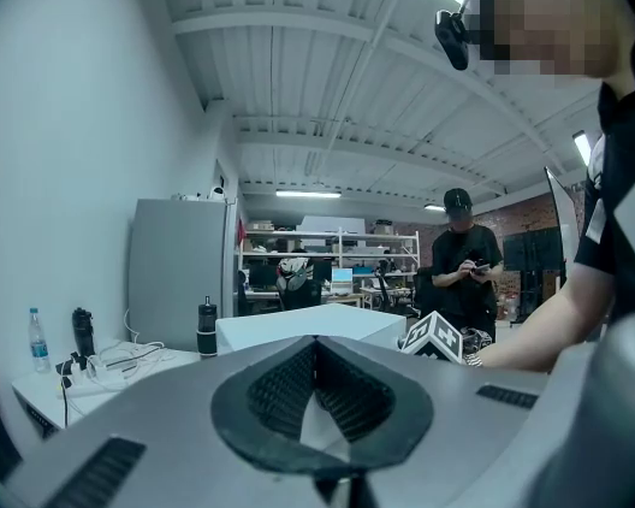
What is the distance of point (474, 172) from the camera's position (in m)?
2.697

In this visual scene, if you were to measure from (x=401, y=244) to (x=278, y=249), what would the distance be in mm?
2943

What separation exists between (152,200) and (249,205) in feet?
10.819

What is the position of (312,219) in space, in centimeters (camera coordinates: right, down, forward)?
(-12.3, -79.2, 412.6)

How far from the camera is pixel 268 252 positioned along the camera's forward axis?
3500 millimetres

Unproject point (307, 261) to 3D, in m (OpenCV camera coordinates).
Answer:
(-0.097, 0.075, 1.726)

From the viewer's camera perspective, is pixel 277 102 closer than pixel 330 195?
Yes

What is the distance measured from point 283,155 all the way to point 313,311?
2.765 metres

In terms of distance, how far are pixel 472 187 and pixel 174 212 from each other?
15.662 feet

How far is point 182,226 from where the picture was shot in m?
0.770

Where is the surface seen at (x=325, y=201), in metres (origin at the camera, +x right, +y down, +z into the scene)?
(0.184, -1.214, 4.102)

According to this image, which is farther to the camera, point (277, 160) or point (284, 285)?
point (277, 160)

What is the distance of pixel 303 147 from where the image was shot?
2172 millimetres

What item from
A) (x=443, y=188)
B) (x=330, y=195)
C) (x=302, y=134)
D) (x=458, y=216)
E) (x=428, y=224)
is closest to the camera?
(x=458, y=216)

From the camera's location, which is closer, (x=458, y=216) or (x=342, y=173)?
(x=458, y=216)

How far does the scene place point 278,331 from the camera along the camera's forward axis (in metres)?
0.393

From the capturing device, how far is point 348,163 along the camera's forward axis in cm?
287.4

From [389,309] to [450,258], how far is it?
176.0 centimetres

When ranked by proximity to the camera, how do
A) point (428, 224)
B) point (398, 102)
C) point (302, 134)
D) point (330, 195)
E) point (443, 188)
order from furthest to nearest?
point (428, 224) > point (443, 188) > point (330, 195) > point (302, 134) > point (398, 102)

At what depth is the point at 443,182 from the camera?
321.3cm

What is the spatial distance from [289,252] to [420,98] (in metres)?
3.266

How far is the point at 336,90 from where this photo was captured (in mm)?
1477

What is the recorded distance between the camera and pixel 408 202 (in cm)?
413.4
